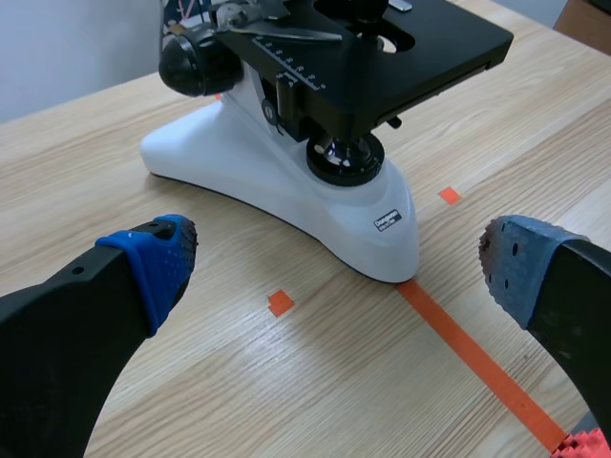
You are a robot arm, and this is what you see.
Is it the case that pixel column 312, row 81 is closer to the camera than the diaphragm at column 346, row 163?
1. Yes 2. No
1. Yes
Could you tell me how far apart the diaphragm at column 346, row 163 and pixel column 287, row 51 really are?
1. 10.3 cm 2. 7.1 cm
1. 10.3 cm
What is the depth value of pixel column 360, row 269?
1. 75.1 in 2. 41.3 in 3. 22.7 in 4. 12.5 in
4. 12.5 in
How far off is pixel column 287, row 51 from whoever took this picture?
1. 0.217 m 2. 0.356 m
1. 0.217 m
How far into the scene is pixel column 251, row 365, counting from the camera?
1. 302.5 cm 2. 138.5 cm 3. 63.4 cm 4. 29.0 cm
4. 29.0 cm
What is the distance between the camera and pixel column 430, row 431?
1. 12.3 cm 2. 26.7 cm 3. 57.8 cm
2. 26.7 cm
